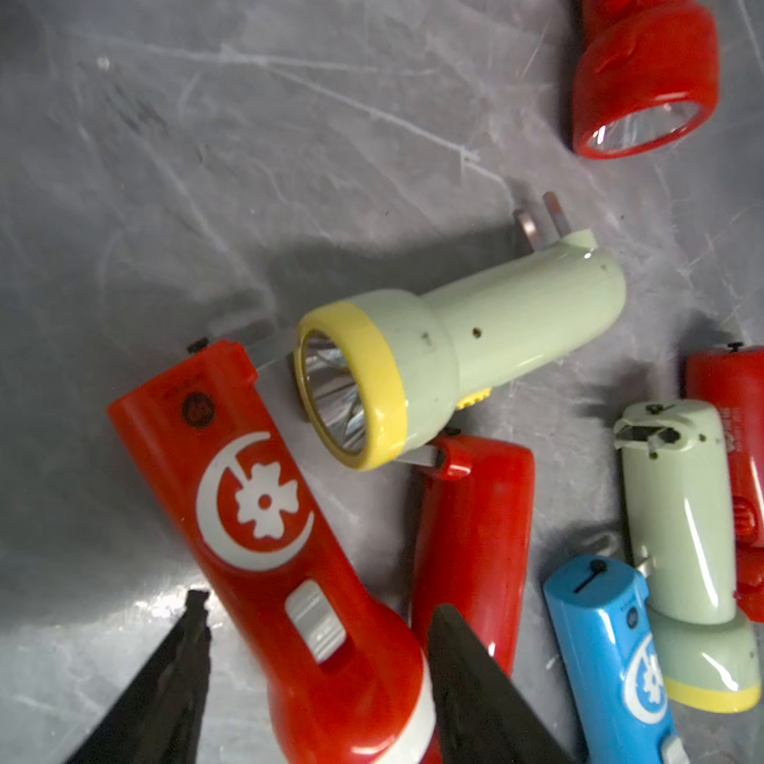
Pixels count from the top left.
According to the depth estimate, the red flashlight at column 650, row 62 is 0.15 metres from the camera.
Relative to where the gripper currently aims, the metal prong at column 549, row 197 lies 0.09 metres to the right and 0.07 metres up.
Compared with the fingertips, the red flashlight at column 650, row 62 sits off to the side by 0.11 metres to the right.
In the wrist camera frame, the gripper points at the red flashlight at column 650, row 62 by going up.
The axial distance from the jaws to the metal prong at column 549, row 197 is 0.12 metres.
